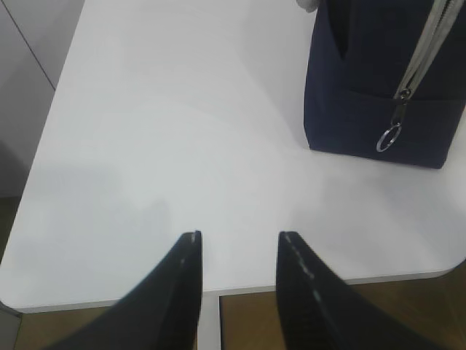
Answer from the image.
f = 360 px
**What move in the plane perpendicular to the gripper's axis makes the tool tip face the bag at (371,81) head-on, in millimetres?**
right by 120 / up by 25

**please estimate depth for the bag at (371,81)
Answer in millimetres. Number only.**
323

